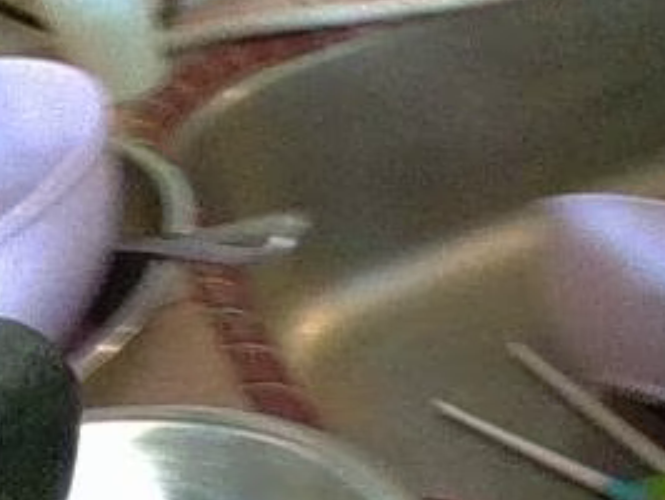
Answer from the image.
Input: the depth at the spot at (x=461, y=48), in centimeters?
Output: 49.7 centimeters
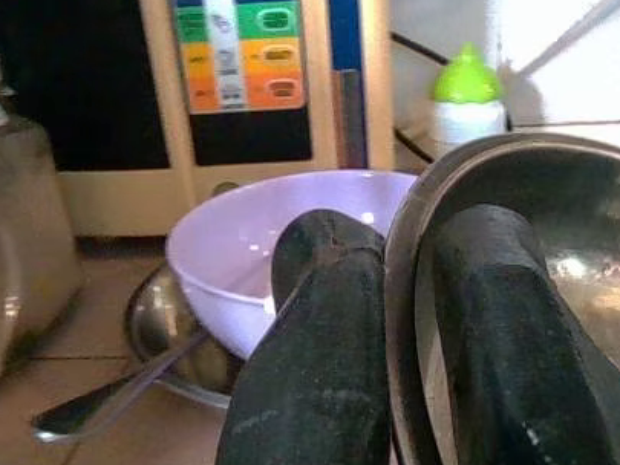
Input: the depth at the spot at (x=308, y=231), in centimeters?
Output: 9.9 centimeters
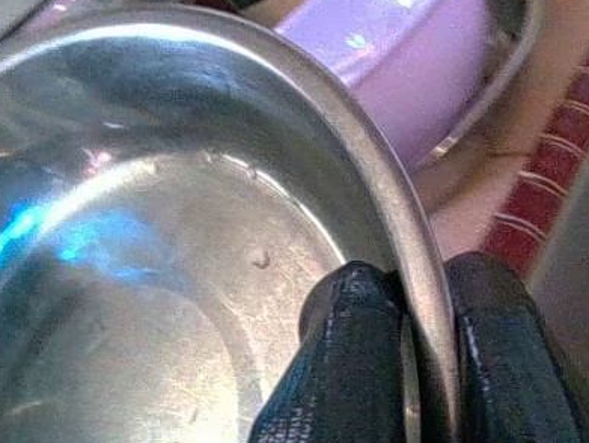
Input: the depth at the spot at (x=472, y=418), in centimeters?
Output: 6.3 centimeters
